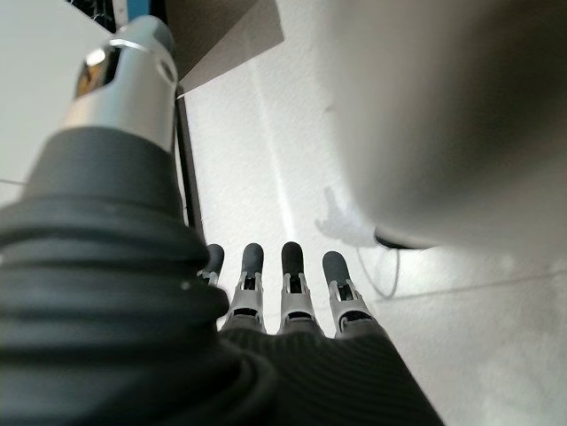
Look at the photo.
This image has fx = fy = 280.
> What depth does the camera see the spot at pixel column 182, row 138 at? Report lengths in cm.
74.0
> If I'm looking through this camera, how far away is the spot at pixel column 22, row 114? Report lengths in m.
0.397
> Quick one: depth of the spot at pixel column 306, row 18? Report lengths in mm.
693
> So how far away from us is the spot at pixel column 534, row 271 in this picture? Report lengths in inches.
17.9
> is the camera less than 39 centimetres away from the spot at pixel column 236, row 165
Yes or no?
no
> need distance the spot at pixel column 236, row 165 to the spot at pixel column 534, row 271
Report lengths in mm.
583
